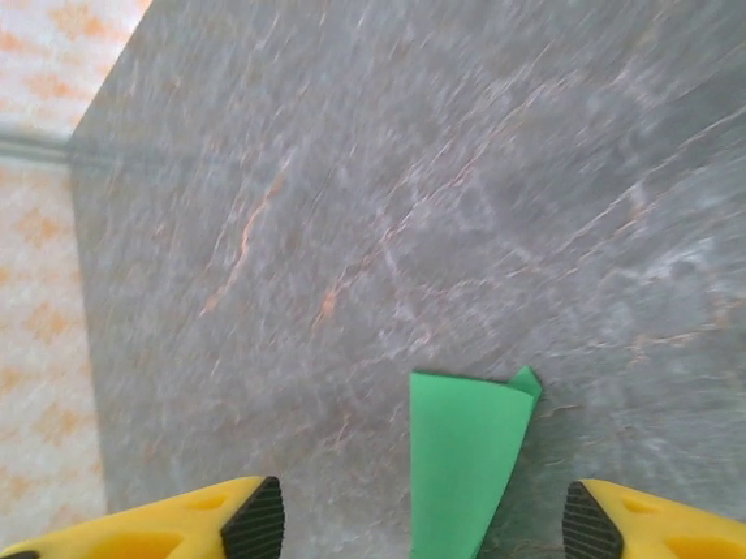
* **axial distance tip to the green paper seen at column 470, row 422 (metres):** 0.133
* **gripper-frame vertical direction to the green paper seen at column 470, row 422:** down
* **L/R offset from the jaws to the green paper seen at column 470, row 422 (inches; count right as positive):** 0.9
